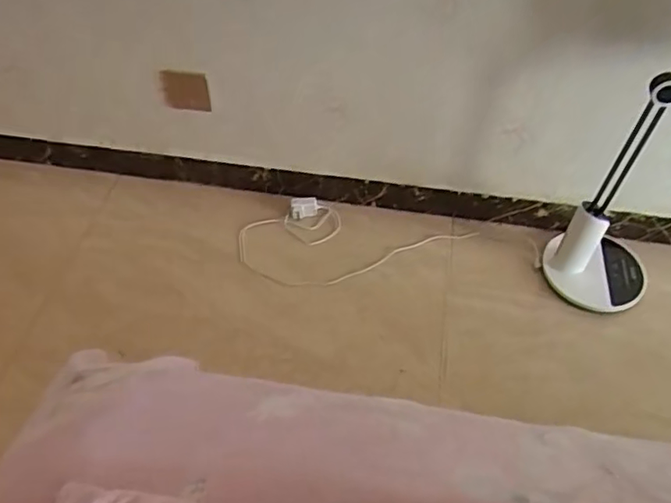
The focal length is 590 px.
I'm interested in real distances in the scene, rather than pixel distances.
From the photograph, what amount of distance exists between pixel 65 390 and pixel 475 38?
2.830 feet

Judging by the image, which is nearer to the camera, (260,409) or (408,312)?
(260,409)

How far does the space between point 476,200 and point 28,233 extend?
3.096ft

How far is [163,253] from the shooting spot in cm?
121.8

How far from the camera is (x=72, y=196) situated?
129.8 centimetres

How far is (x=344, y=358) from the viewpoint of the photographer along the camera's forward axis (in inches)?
43.39

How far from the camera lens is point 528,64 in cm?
104.3

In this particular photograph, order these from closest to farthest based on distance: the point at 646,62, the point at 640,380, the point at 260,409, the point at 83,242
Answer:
the point at 260,409, the point at 646,62, the point at 640,380, the point at 83,242

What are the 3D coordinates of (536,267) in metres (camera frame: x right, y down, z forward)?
(0.406, 0.031, 1.194)

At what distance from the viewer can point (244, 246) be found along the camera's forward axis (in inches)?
48.90

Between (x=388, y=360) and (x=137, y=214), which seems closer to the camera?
(x=388, y=360)

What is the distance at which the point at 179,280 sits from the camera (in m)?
1.174

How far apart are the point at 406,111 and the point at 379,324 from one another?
41.7cm

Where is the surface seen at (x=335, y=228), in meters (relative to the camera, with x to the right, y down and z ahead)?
(0.001, -0.048, 1.262)

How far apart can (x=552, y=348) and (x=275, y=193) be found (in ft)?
2.179

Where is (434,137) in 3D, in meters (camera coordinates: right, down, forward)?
(0.197, -0.228, 1.180)

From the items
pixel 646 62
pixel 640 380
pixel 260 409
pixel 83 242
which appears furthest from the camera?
pixel 83 242

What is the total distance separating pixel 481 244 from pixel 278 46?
0.570 metres

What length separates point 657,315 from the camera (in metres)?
1.130

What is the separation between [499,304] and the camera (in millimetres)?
1153

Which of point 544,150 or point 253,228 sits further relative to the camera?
point 253,228

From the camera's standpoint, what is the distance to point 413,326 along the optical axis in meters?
1.127

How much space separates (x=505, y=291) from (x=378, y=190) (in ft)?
1.107
